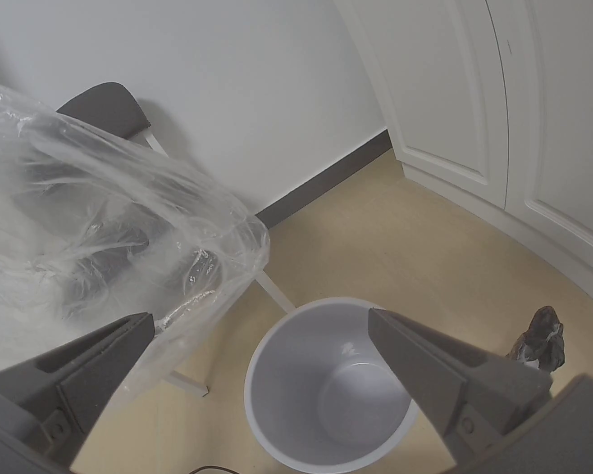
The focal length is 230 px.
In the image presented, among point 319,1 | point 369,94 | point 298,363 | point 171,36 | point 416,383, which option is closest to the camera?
point 416,383

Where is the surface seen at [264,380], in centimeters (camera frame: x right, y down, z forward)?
(-4.1, 21.9, 32.8)

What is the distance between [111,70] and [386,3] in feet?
2.61

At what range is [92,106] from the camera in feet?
1.38

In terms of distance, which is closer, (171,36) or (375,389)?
(375,389)

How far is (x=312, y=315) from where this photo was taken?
1.188 feet

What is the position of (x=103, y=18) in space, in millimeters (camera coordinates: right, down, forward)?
(-578, -664, 358)

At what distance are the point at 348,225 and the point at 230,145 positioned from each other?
1.610 ft

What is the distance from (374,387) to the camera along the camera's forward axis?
17.12 inches

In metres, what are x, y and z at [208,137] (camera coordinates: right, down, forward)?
(-0.293, -0.334, 0.699)

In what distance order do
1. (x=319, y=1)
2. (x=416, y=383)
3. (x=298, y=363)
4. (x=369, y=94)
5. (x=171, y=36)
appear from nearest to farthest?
(x=416, y=383), (x=298, y=363), (x=171, y=36), (x=319, y=1), (x=369, y=94)

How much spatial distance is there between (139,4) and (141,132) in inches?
17.00

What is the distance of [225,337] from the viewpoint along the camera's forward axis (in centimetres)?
67.8

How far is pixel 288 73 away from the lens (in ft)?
2.20

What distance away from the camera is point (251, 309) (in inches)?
28.20

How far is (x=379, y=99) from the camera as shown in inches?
23.79

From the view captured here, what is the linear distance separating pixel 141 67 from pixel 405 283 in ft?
3.22

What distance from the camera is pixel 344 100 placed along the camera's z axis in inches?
30.86

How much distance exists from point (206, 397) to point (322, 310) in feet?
1.55

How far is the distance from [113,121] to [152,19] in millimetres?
359

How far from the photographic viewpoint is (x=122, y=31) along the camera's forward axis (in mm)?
411

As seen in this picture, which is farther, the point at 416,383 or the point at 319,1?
the point at 319,1
